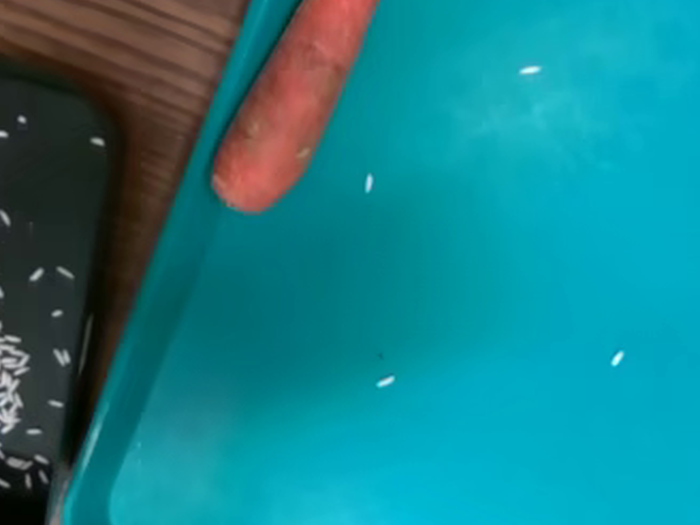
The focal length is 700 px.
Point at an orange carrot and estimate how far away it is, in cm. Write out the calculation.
Position in the image: (274, 133)
Edge pixels: (276, 50), (342, 83)
Size in the image = √((342 - 276)² + (83 - 50)²) = 74 px
Real size ≈ 2.3 cm
Distance from the camera = focal length · real size / size in the image = 700 · 2.3 / 74 = 21.8 cm
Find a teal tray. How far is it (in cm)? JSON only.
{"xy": [673, 201], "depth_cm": 23.3}
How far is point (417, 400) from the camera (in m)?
0.265
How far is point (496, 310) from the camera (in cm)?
25.1
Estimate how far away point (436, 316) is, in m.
0.253
